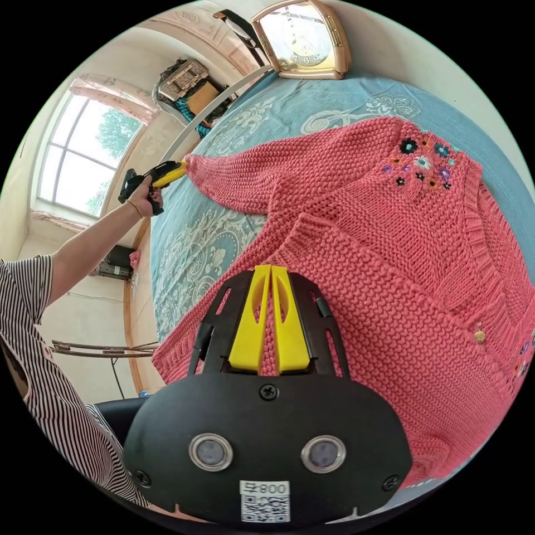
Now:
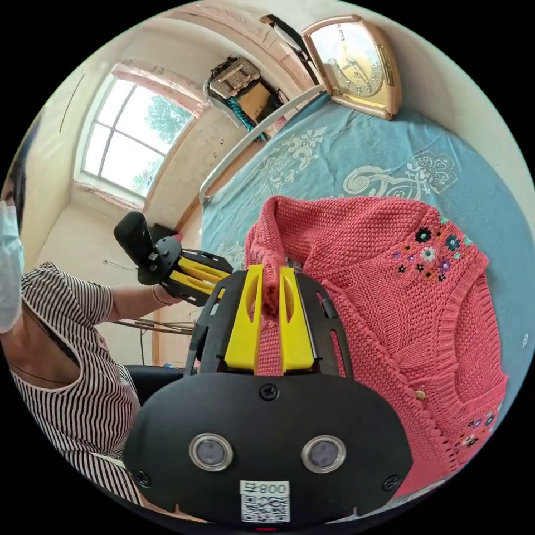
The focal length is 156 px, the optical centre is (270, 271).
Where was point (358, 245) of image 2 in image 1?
[336, 168]
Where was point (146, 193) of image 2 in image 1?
[99, 213]
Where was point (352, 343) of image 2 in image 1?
[372, 295]
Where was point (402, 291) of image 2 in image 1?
[411, 206]
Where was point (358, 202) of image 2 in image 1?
[322, 133]
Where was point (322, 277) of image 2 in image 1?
[298, 212]
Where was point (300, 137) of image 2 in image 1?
[249, 110]
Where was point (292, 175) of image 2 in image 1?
[242, 140]
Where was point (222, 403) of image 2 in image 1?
on the gripper
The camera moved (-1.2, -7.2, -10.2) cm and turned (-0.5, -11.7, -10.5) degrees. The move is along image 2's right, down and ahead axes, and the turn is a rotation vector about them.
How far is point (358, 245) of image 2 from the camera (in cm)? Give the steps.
In image 1: (336, 168)
Lens distortion: too large to triangulate
Estimated depth ≈ 24.8 cm
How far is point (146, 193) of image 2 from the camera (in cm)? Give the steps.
In image 1: (99, 213)
Lens distortion: too large to triangulate
Estimated depth ≈ 247.7 cm
